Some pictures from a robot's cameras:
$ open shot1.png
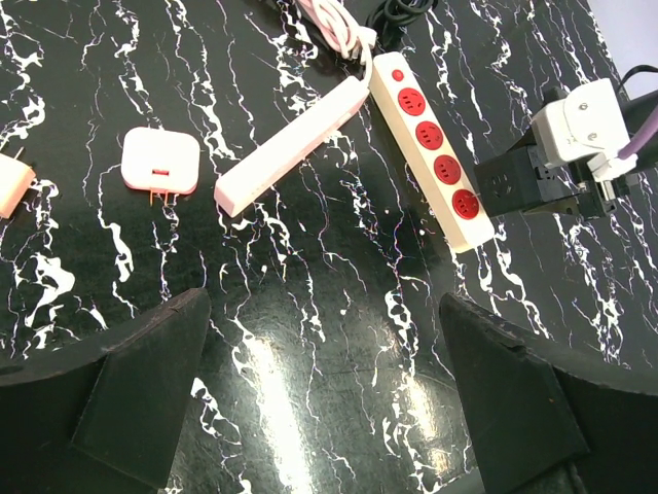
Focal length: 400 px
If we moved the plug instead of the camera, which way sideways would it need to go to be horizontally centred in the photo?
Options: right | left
right
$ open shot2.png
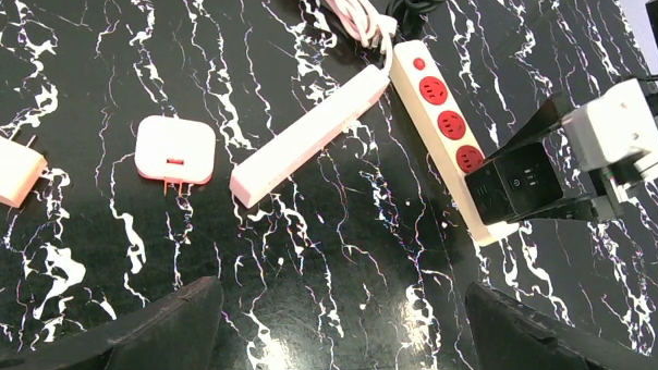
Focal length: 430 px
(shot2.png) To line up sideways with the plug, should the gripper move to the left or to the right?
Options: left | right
left
